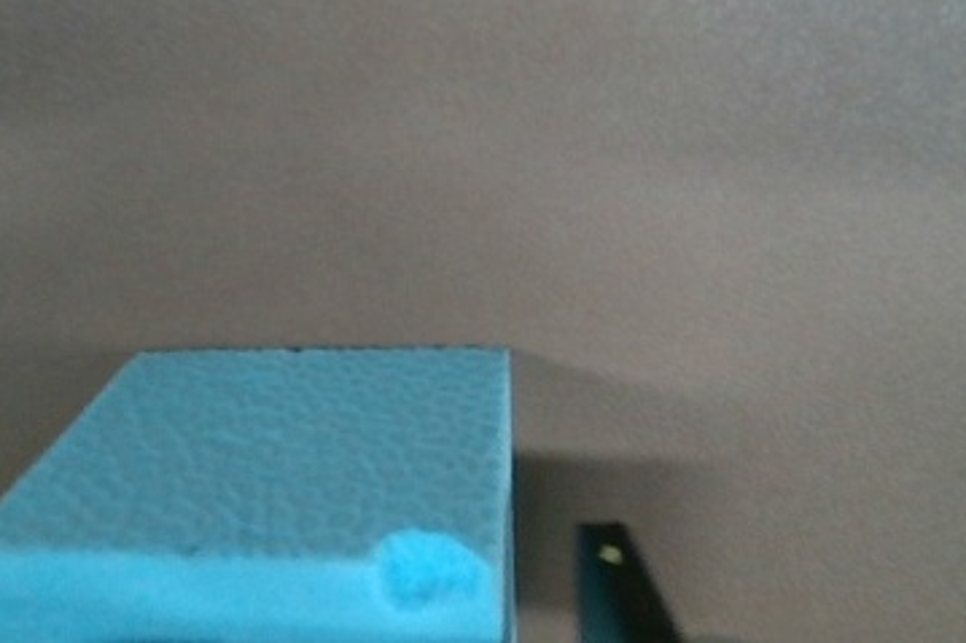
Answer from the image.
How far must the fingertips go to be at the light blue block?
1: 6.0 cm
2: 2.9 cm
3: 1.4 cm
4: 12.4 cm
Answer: 1
